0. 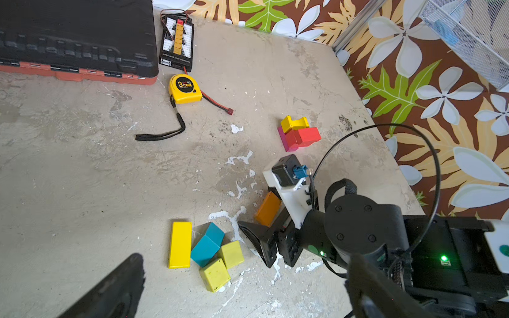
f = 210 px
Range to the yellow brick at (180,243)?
0.300 meters
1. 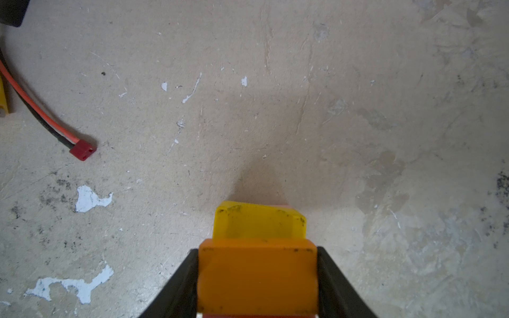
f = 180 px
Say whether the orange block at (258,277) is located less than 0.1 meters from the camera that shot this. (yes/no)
Yes
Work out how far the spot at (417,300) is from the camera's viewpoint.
0.155 meters
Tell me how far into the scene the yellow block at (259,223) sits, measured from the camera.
0.120 meters
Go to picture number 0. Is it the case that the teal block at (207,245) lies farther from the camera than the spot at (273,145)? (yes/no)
No
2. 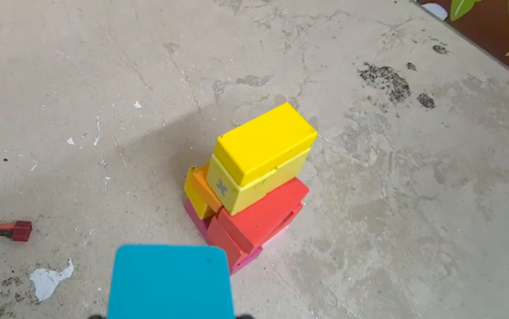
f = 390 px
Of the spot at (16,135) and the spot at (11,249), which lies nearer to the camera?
The spot at (11,249)
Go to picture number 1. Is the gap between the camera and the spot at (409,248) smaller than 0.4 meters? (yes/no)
Yes
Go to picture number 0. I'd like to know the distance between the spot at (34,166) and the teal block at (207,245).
0.254 meters
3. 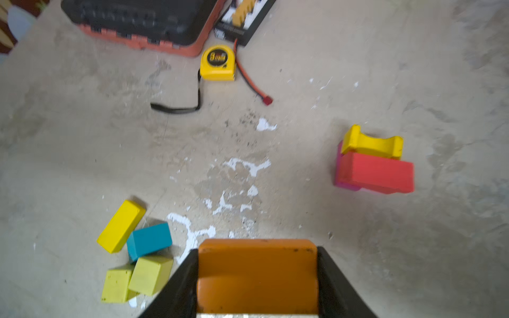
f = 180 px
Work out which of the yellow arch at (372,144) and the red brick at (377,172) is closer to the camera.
The red brick
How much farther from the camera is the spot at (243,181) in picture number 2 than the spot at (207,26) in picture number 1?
0.064 meters
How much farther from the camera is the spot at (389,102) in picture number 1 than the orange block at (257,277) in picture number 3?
0.086 meters
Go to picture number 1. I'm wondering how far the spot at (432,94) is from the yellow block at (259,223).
0.199 meters
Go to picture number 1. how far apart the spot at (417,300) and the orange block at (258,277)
0.173 meters
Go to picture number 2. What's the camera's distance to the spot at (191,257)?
0.102 meters
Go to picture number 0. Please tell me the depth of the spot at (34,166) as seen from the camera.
0.265 meters
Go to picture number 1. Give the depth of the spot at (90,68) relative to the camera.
0.159 meters
